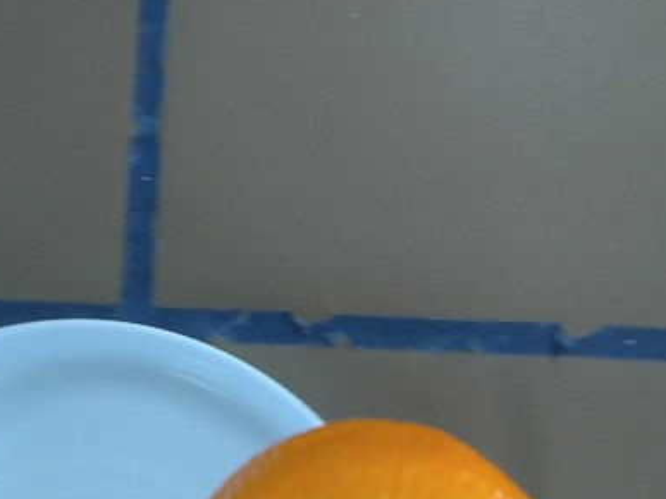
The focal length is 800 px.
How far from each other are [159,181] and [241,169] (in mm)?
26

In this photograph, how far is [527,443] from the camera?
0.242 m

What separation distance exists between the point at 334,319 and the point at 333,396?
0.075 ft

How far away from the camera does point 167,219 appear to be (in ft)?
0.818

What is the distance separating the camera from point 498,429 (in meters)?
0.242

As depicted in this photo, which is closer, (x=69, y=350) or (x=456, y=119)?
(x=69, y=350)

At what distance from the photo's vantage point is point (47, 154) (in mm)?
252

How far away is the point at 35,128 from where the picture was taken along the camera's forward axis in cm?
25.3

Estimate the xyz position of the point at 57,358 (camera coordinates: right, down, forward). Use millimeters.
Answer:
(-81, 32, 233)

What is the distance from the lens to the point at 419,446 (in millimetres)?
153

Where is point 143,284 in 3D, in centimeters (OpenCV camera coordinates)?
(-5.9, 1.1, 24.6)

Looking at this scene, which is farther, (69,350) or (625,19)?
(625,19)

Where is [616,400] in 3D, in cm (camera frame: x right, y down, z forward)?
(8.5, 4.5, 24.5)

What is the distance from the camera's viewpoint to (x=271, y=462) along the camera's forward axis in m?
0.157

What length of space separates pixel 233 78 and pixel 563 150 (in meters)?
0.109

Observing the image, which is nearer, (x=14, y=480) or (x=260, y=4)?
(x=14, y=480)

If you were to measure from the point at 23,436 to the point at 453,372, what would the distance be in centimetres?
13.0

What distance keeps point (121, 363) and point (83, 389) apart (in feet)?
0.047

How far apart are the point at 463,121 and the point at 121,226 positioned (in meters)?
0.114

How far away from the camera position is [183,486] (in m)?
0.238

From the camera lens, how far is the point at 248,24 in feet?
0.852
